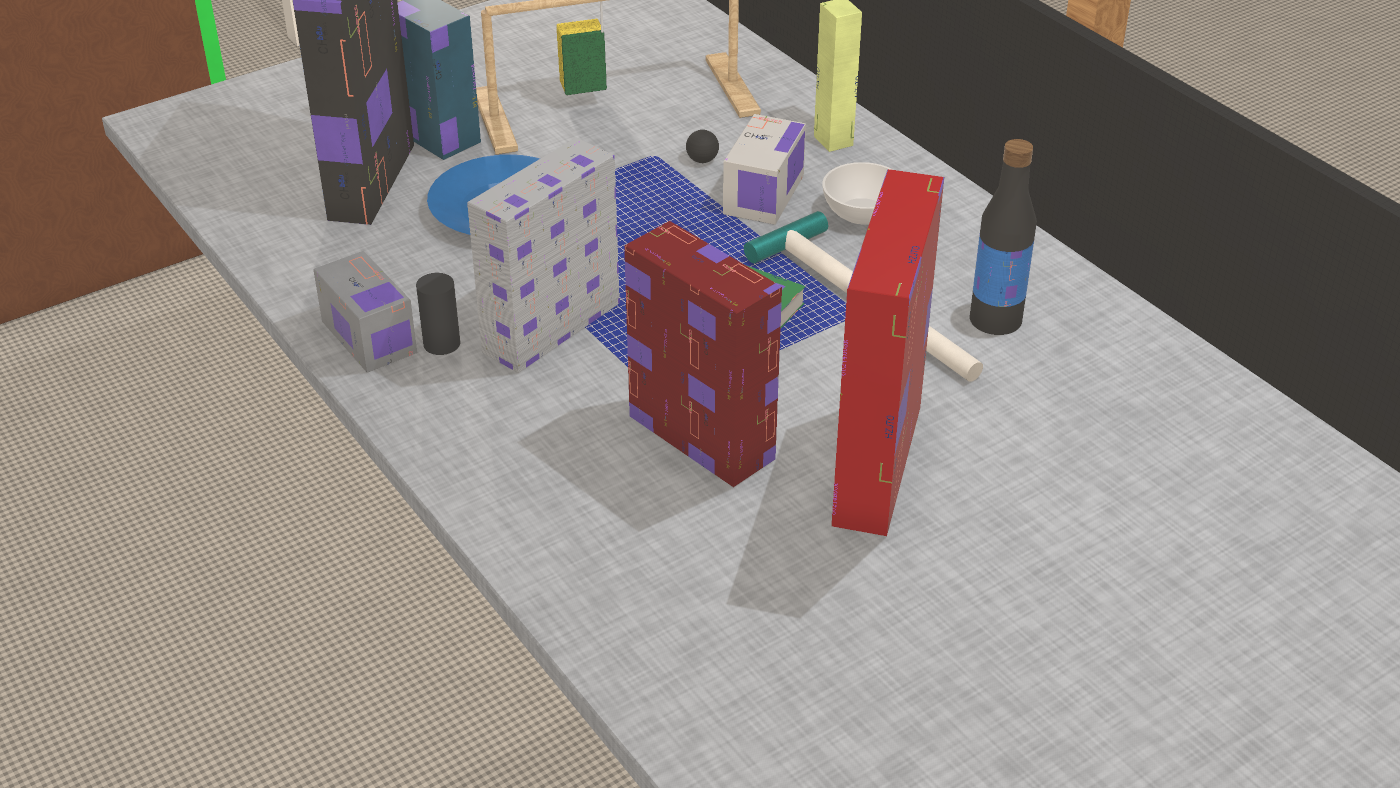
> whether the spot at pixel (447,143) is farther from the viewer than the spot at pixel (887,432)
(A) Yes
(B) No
(A)
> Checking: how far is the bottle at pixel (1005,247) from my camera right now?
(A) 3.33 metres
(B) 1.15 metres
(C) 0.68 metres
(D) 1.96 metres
(D)
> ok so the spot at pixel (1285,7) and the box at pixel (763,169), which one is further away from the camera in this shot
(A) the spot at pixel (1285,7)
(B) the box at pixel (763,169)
(A)
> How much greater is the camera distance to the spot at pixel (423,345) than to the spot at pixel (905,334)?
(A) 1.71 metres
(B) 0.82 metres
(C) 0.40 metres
(C)
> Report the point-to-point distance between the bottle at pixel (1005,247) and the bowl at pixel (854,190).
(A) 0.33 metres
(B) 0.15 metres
(A)
